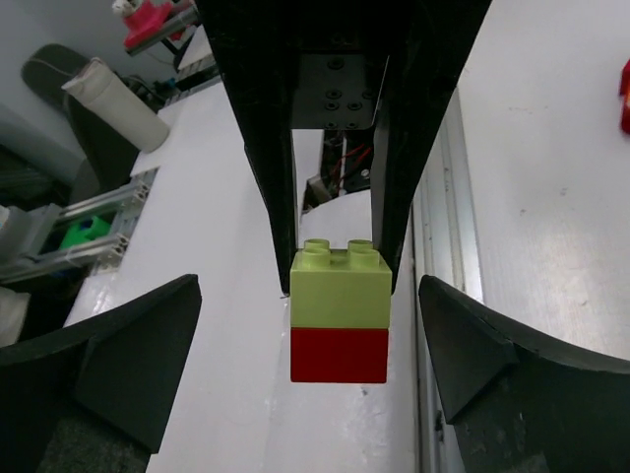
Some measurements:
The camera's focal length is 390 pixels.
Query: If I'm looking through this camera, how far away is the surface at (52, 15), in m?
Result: 2.230 m
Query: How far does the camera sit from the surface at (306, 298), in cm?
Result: 12.0 cm
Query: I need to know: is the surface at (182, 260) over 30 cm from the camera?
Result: yep
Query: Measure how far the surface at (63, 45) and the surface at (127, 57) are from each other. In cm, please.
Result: 36.8 cm
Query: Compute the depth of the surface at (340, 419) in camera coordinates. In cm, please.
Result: 35.5 cm
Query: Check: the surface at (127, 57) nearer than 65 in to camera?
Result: nope
